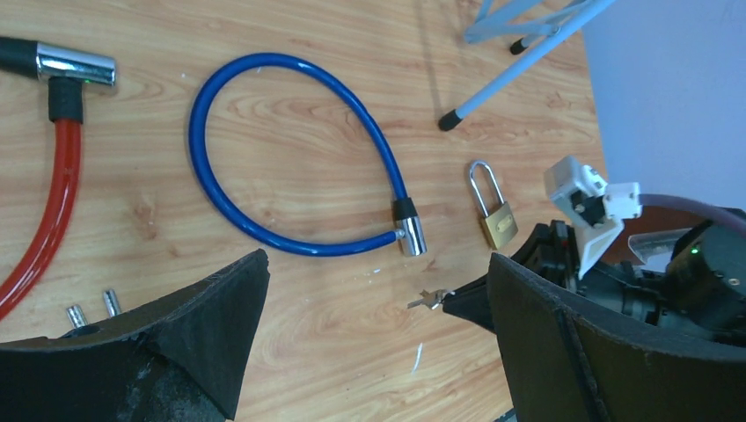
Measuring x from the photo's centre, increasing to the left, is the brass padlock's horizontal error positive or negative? negative
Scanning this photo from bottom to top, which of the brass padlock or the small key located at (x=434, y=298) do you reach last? the brass padlock
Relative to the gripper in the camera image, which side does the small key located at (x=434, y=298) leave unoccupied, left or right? left
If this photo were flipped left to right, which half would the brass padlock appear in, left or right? left
